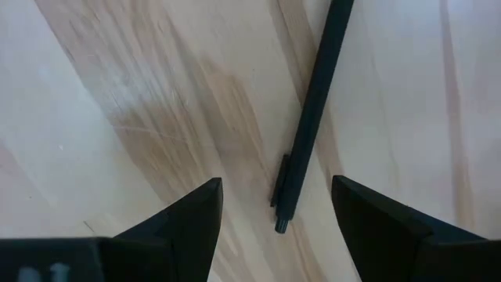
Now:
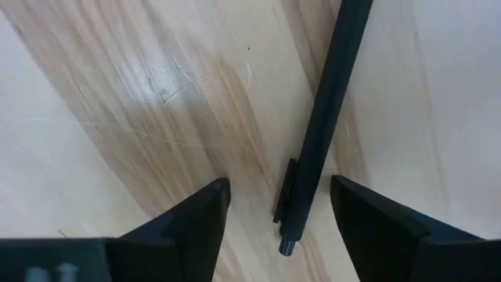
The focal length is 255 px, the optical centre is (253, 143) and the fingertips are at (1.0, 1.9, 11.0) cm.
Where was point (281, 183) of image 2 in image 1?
[276, 174]
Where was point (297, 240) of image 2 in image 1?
[290, 219]
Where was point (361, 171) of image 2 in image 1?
[336, 165]
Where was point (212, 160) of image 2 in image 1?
[221, 157]
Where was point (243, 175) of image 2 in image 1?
[246, 168]
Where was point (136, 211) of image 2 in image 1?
[155, 202]
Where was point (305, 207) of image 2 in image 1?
[296, 193]
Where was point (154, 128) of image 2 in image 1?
[175, 131]
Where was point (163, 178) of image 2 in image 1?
[180, 173]
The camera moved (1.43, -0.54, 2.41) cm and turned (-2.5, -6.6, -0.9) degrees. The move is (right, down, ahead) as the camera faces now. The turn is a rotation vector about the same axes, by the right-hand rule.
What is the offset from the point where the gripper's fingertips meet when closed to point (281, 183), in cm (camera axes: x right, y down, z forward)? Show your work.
Same point in image 1: (276, 174)
Lens distortion: small
Without the rotation = (276, 174) rotated by (2.5, 6.6, 0.9) degrees = (305, 164)
Disparity in x = 305 - 281 = 24 px
Pixels from centre = 305 - 253 = 52 px
Depth = (focal length * move right - pixels from centre * move ahead) / disparity = (255 * 1.43 - 52 * 2.41) / 24 = (364.65 - 125.32) / 24 = 239.33 / 24 = 10.0 cm
Right of the camera = (x - centre x) * depth / focal length = (281 - 253) * 10.0 / 255 = 1.1 cm
Down from the camera = (y - centre y) * depth / focal length = (183 - 143) * 10.0 / 255 = 1.6 cm
From the fingertips = (right, down, depth) - fingertips = (1.1, 1.6, 10.0) - (1.0, 1.9, 11.0) = (0.1, -0.3, -1.0) cm
Between the fingers? yes
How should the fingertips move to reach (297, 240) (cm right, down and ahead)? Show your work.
Same point in image 1: (290, 219)
Lens distortion: small
Without the rotation = (290, 219) rotated by (2.5, 6.6, 0.9) degrees = (319, 209)
Disparity in y = 209 - 240 = -31 px
Pixels from centre = 209 - 143 = 66 px
Depth = (focal length * move down - pixels from centre * move ahead) / disparity = (255 * (-0.54) - 66 * 2.41) / (-31) = (-137.7 - 159.06) / (-31) = -296.76 / (-31) = 9.6 cm
Right of the camera = (x - centre x) * depth / focal length = (297 - 253) * 9.6 / 255 = 1.7 cm
Down from the camera = (y - centre y) * depth / focal length = (240 - 143) * 9.6 / 255 = 3.7 cm
From the fingertips = (right, down, depth) - fingertips = (1.7, 3.7, 9.6) - (1.0, 1.9, 11.0) = (0.7, 1.8, -1.4) cm
Between the fingers? maybe
